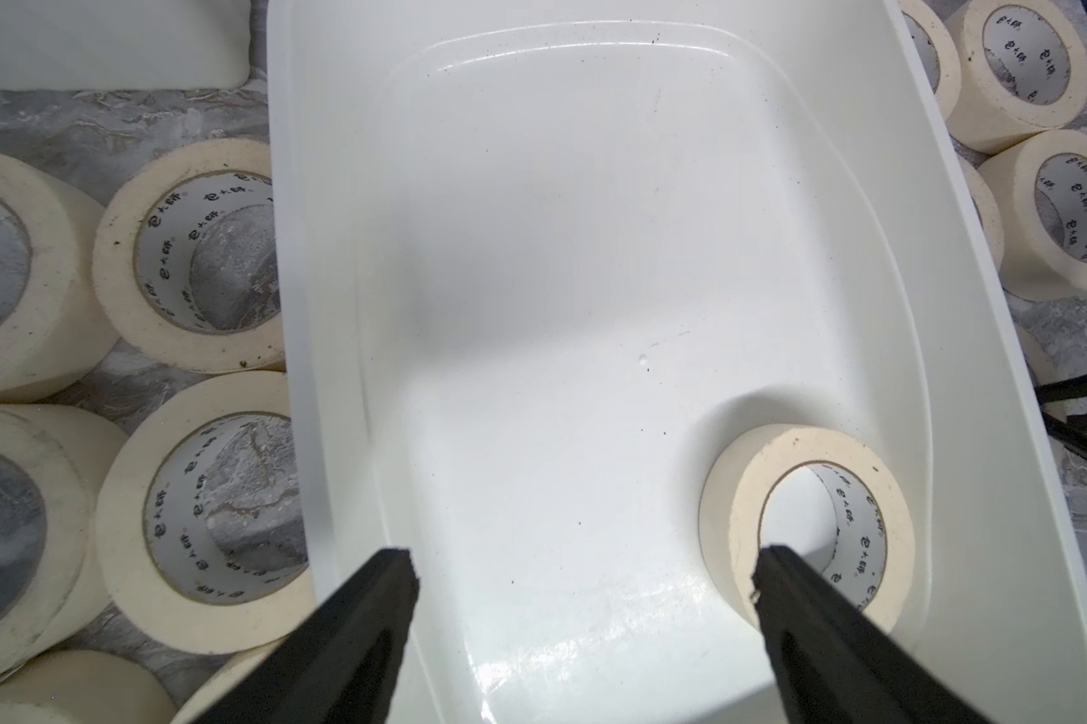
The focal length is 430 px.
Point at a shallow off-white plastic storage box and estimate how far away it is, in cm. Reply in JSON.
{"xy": [630, 239], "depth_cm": 28.7}
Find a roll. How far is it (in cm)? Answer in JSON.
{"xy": [1017, 41], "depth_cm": 35.7}
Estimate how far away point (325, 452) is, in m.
0.163
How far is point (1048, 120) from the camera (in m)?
0.321
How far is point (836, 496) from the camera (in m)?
0.273
